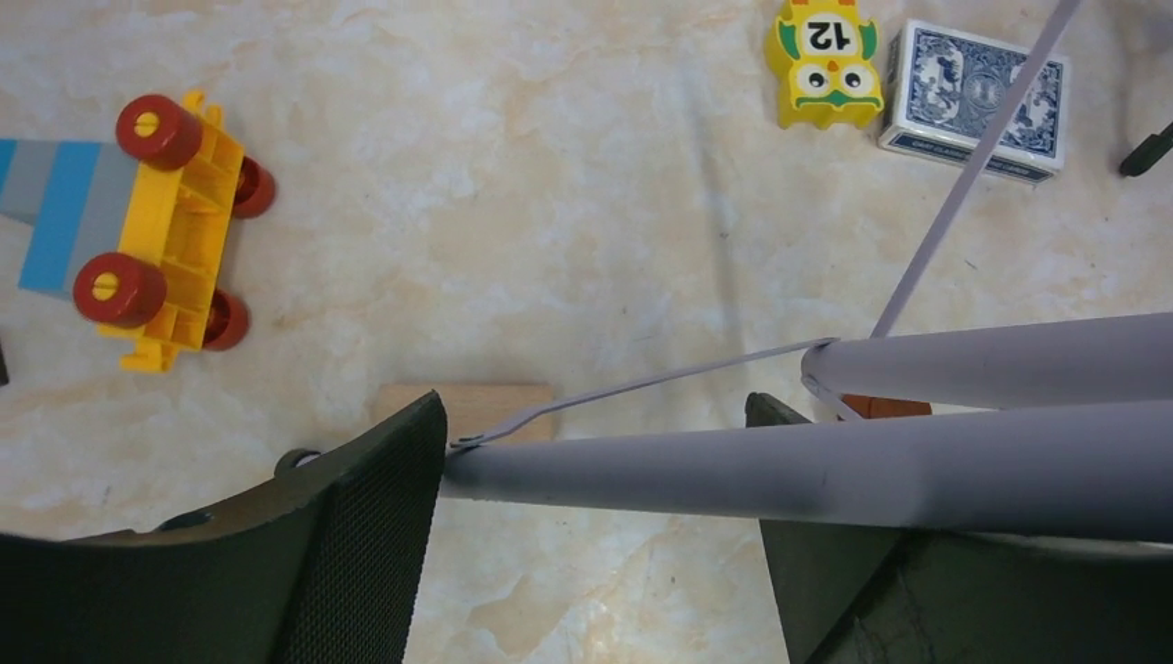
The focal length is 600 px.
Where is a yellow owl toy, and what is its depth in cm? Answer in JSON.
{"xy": [820, 42], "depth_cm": 30.1}
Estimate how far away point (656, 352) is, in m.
0.28
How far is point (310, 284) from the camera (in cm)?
27.8
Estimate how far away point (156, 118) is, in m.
0.22
